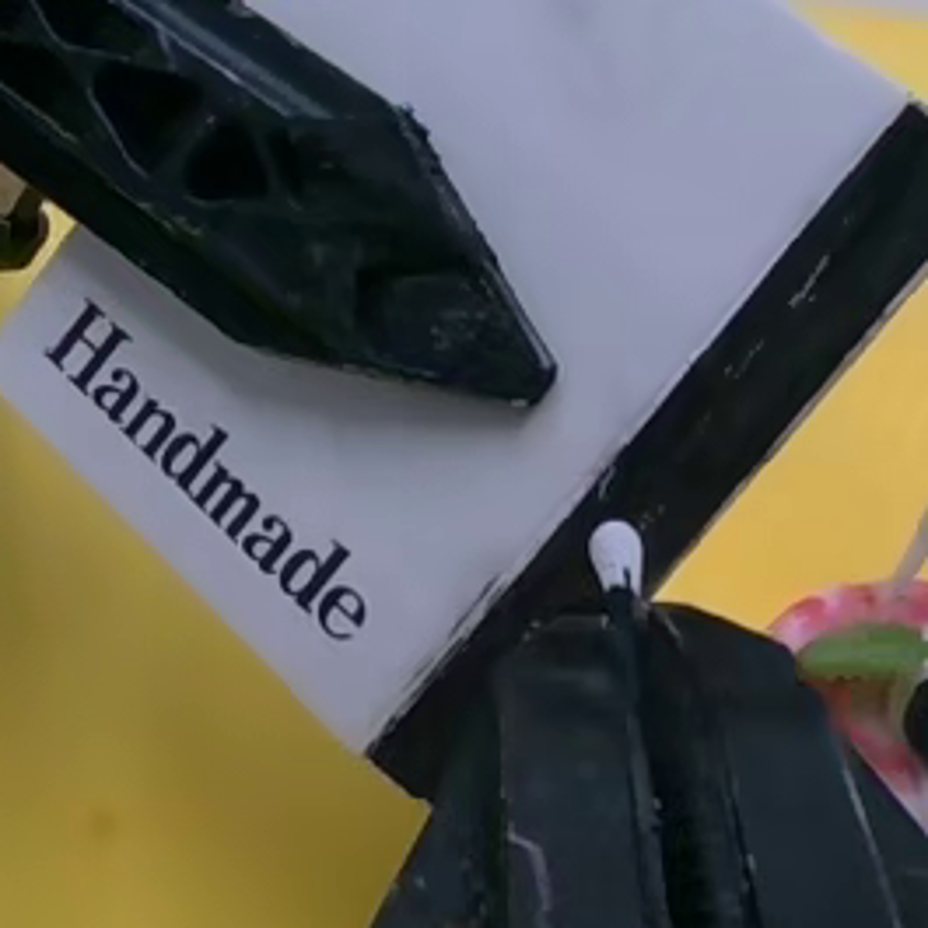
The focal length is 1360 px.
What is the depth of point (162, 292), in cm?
14.3
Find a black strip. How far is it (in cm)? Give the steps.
Location: (915, 187)
Edges: (641, 428), (727, 500)
Span in the image = √((727 - 641)² + (500 - 428)²) = 112 px
Physical span ≈ 1.1 cm
Distance from the camera = focal length · physical span / span in the image = 1360 · 1.1 / 112 = 13.4 cm
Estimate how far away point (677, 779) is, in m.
0.07
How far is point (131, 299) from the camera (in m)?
0.14
